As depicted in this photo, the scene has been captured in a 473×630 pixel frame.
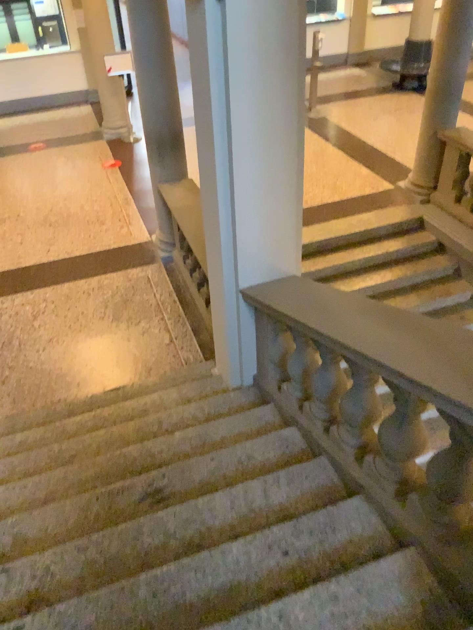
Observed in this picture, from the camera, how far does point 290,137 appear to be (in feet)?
8.53

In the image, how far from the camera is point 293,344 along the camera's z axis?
3014 mm

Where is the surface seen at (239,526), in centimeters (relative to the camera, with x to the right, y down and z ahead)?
(2, 95, 226)

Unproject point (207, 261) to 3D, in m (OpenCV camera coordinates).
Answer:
(-0.19, -0.32, 3.47)

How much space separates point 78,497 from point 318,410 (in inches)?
51.4

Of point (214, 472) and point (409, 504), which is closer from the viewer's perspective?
point (409, 504)

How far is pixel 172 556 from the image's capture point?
6.98 ft

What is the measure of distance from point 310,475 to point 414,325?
97cm

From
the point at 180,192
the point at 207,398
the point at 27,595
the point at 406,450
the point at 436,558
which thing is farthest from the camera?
the point at 180,192

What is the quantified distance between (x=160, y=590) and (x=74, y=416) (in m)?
2.06

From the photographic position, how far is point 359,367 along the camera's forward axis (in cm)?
185

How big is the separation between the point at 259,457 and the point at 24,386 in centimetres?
243

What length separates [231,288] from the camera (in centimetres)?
306

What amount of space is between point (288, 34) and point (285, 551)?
2191mm

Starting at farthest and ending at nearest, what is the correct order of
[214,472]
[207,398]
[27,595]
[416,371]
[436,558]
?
[207,398], [214,472], [27,595], [436,558], [416,371]

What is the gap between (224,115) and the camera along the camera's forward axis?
98.8 inches

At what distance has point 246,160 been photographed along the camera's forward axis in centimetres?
260

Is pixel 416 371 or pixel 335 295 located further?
pixel 335 295

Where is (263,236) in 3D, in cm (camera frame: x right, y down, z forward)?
(16, -40, 290)

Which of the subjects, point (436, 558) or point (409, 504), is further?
point (409, 504)

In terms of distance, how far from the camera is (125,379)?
431 cm

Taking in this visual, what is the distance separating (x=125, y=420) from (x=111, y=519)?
1.12 meters

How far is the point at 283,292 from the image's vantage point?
271 cm
